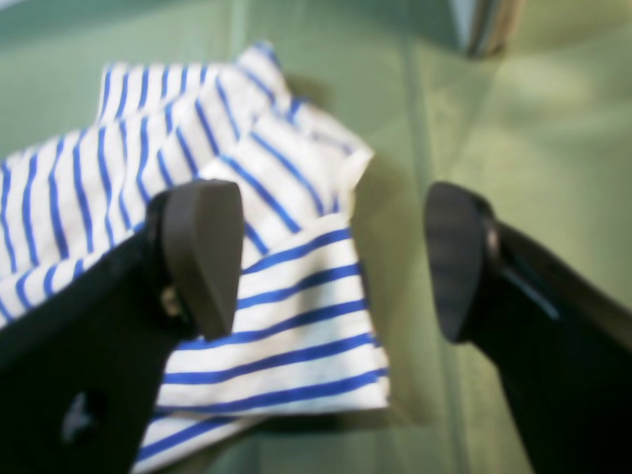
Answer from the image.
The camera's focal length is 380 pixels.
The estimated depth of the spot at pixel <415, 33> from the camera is 27.7 centimeters.
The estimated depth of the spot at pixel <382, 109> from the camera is 26.0 centimeters.
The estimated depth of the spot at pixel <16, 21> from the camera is 39.5 centimeters.
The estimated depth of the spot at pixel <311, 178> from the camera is 19.9 centimeters.
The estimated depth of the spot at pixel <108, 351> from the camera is 7.0 centimeters.
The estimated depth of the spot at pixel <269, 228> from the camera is 19.6 centimeters.
